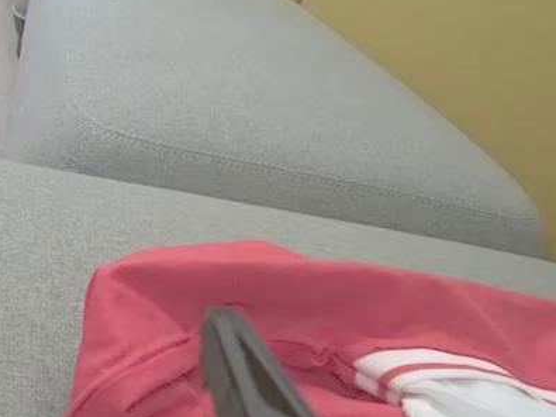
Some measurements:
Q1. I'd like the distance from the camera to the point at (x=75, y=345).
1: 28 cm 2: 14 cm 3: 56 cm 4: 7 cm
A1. 1

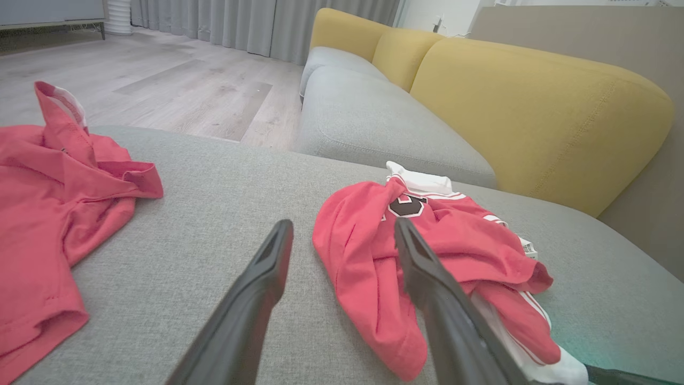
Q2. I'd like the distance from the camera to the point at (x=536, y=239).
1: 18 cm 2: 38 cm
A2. 2

